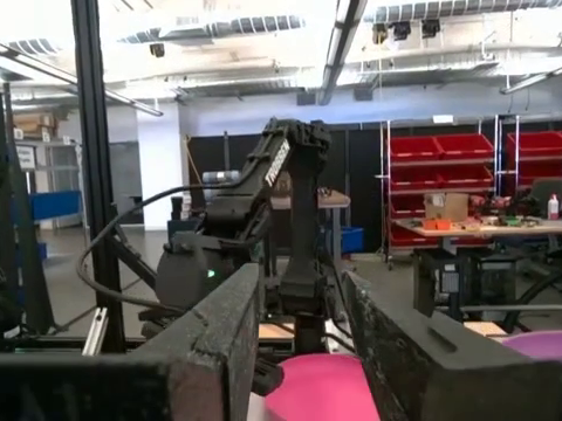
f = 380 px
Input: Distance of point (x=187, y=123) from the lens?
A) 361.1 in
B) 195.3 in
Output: B
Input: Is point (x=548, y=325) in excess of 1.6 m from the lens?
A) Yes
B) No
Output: A
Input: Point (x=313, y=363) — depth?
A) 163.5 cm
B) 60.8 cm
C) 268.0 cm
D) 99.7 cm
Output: B
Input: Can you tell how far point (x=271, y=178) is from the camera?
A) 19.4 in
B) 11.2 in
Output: A
